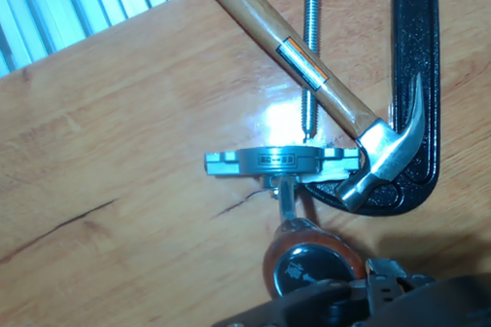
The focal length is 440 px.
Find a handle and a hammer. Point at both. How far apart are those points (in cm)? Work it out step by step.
Handle: at (256, 10), depth ≈ 41.0 cm
Hammer: at (390, 148), depth ≈ 40.2 cm
Gap in the image plane ≈ 17.8 cm
Depth gap = 41.0 - 40.2 = 0.8 cm
Distance = sqrt(gap in the image plane^2 + depth gap^2) = sqrt(17.8^2 + 0.8^2) = 17.8 cm
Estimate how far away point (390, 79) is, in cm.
44.9
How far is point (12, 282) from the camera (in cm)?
45.8
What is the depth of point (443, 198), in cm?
44.4
